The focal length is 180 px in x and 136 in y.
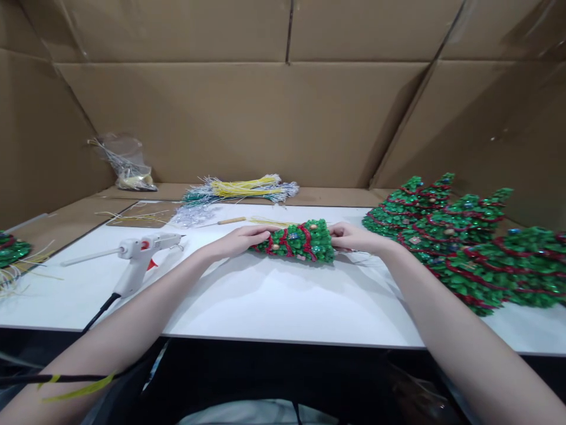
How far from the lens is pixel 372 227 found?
46.8 cm

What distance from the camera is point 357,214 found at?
0.56 meters

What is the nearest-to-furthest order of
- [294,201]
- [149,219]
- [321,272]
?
[321,272], [149,219], [294,201]

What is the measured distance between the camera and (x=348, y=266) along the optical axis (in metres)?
0.36

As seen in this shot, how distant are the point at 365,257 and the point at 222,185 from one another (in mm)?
435

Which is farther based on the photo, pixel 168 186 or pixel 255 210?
pixel 168 186

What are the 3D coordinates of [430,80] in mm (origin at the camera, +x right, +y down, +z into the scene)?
(359, -434, 505)

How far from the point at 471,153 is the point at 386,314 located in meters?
0.73

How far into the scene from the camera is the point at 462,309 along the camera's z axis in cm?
24.0

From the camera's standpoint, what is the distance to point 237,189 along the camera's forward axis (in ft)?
1.81

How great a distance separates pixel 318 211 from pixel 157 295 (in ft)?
1.46

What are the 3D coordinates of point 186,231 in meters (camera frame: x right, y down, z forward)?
(-0.230, 0.061, 0.410)

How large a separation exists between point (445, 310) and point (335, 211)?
35.3 cm

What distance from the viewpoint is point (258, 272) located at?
32.0 centimetres

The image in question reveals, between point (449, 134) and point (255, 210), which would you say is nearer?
point (255, 210)

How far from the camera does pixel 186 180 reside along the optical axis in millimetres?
640

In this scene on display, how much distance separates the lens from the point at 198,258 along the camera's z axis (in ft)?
0.81

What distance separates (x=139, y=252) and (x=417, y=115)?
2.577ft

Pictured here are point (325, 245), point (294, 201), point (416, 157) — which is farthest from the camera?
point (416, 157)

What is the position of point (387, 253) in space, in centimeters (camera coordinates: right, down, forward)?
(14.8, 7.8, 29.1)

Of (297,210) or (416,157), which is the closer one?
(297,210)

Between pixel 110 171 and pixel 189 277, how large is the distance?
2.221ft

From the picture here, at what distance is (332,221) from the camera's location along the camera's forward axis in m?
0.51
